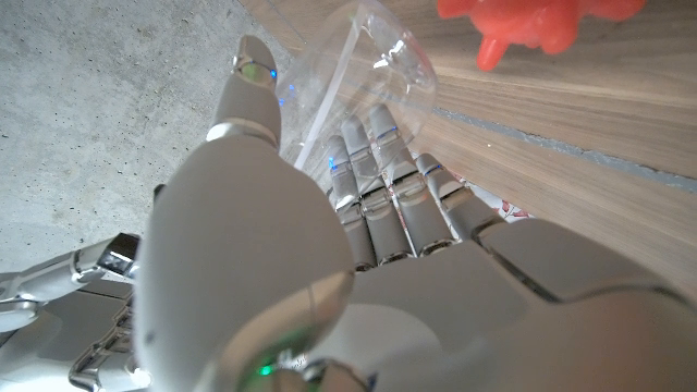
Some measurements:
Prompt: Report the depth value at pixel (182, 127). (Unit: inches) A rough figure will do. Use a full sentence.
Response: Measured from the camera, pixel (182, 127) is 26 inches away.

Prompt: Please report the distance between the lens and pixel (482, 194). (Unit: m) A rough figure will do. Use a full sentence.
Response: The camera sees pixel (482, 194) at a depth of 0.52 meters.

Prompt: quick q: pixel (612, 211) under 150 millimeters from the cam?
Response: No.

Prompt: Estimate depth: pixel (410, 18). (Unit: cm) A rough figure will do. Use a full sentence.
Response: In camera coordinates, pixel (410, 18) has a depth of 21 centimeters.

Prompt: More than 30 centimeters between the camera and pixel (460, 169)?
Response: Yes.

